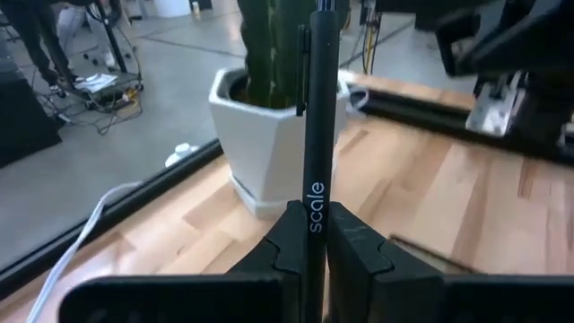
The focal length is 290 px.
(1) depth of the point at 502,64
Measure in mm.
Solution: 193 mm
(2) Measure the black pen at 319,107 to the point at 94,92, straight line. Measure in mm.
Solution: 3108 mm
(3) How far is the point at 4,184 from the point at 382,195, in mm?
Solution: 2425 mm
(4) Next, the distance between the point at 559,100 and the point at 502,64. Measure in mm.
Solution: 246 mm
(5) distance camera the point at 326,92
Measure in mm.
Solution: 97 mm
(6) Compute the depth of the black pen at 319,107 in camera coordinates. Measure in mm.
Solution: 98 mm
